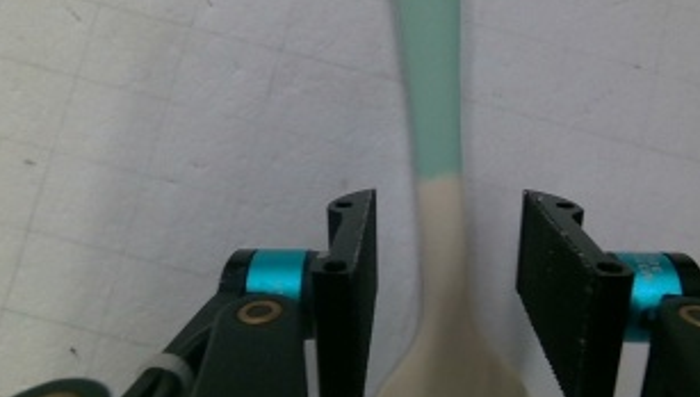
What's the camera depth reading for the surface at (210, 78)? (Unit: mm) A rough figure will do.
The camera sees the surface at (210, 78) at a depth of 131 mm.

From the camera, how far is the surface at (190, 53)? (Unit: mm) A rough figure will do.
From the lens, the surface at (190, 53) is about 132 mm away.

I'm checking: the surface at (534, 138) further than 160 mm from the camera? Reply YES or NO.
NO.

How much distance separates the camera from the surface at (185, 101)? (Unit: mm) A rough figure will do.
The surface at (185, 101) sits 130 mm from the camera.

